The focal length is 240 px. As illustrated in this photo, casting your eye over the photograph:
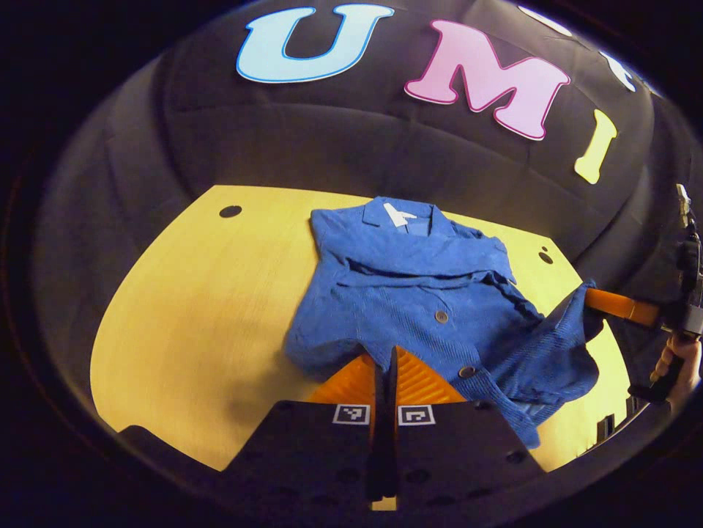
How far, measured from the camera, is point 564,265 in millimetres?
511

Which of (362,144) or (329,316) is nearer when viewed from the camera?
(329,316)

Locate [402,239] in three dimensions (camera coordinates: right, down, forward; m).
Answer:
(0.094, -0.052, 0.426)

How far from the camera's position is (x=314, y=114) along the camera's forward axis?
42.9cm

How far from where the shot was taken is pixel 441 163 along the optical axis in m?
0.493

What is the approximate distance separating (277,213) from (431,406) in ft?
1.637

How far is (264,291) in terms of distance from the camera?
1.064ft

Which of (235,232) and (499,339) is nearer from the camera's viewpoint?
(499,339)

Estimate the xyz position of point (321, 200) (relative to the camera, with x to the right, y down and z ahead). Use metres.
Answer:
(-0.078, -0.177, 0.560)

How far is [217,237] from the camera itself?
0.406m

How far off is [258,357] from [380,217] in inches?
15.13

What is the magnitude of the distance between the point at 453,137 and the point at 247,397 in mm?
658

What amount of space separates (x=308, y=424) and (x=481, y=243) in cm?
47.0

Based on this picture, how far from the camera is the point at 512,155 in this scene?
0.430 meters

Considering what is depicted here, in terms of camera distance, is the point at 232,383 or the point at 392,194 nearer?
the point at 232,383

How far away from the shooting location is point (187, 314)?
27.1 cm

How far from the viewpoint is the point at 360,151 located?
499mm

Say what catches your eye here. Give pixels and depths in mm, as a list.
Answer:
- blue corduroy shirt [422, 293]: 335 mm
- yellow wooden table [195, 293]: 301 mm
